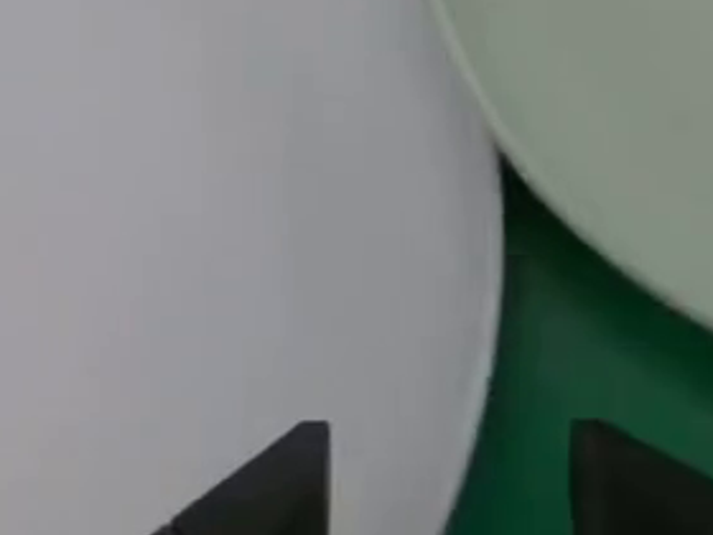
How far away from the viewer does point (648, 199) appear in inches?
5.48

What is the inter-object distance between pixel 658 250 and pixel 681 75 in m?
0.03

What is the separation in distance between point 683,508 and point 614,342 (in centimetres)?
6.5

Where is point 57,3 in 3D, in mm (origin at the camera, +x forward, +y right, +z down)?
(185, -66, -58)

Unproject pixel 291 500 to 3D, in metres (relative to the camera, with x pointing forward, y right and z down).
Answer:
(0.079, -0.006, 0.023)

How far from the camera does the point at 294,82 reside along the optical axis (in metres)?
0.16

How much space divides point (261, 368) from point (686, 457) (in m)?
0.07

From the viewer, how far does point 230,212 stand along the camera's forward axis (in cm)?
16.1

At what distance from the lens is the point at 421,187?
14.9 cm

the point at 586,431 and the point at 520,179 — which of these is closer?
the point at 586,431

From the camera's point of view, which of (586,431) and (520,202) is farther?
(520,202)

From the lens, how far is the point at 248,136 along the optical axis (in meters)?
0.16

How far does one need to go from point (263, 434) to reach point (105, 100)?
79 mm

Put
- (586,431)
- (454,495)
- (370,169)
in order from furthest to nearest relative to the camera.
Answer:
(370,169)
(454,495)
(586,431)

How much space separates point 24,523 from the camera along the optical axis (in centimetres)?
15.6

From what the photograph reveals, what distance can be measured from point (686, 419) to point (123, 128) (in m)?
0.12

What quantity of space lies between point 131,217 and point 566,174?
0.09m

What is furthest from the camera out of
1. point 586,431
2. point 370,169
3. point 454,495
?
point 370,169

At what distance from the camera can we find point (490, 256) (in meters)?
0.14

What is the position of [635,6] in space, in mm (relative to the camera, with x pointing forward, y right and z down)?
(151, 50, -47)

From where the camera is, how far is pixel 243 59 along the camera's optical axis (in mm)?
168

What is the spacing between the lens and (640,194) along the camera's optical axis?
0.14 meters

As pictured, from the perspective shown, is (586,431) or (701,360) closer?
(586,431)
